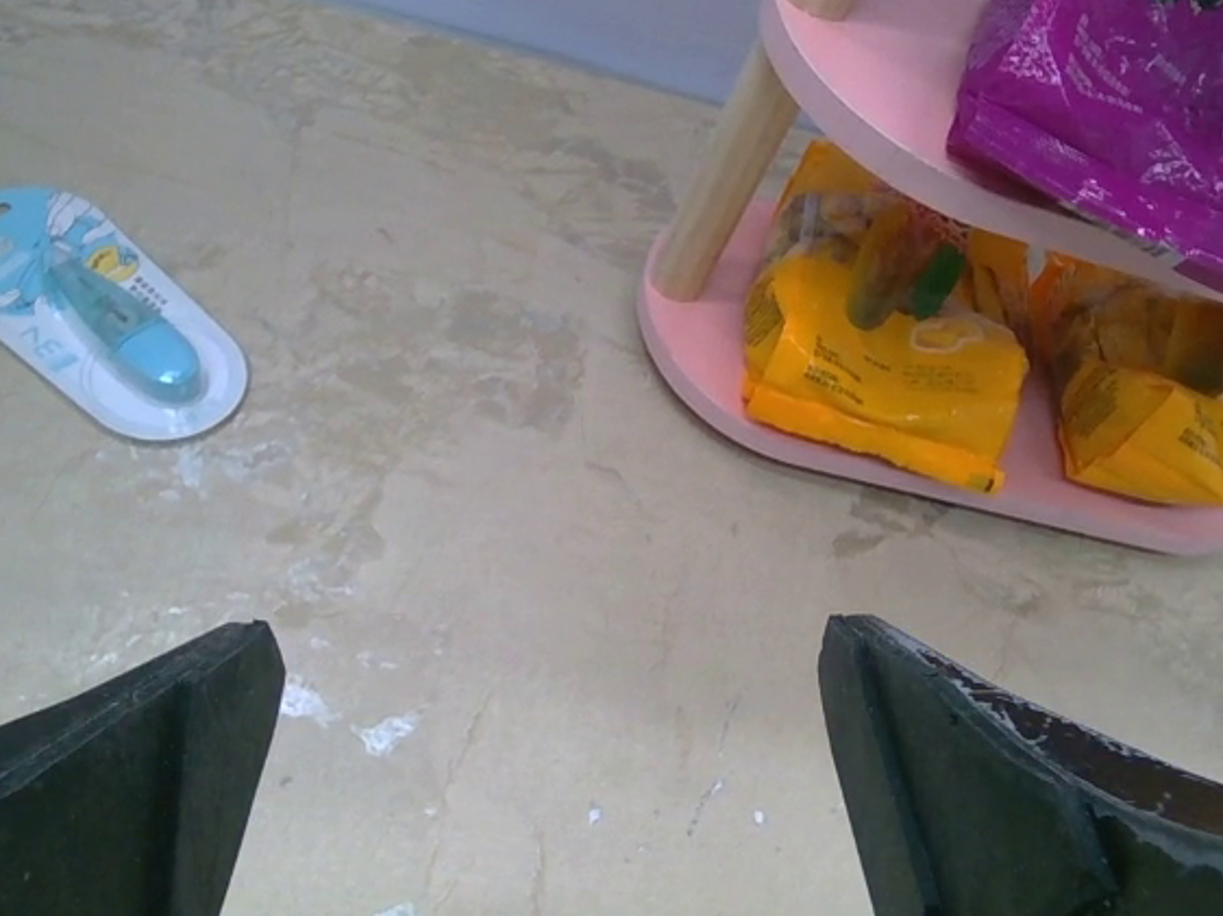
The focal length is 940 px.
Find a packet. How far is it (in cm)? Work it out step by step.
Pixel: (884, 373)
Opposite edges: (760, 272), (1025, 357)
Size in pixels = √((1025 - 760)² + (357 - 272)²) = 278 px
Real size ≈ 13.4 cm
Depth = focal length · real size / size in pixels = 940 · 13.4 / 278 = 45.3 cm
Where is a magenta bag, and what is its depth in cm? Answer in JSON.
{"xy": [1174, 90], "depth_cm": 30.0}
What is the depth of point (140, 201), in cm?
46.6
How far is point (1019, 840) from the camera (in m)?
0.083
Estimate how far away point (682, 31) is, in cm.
61.5
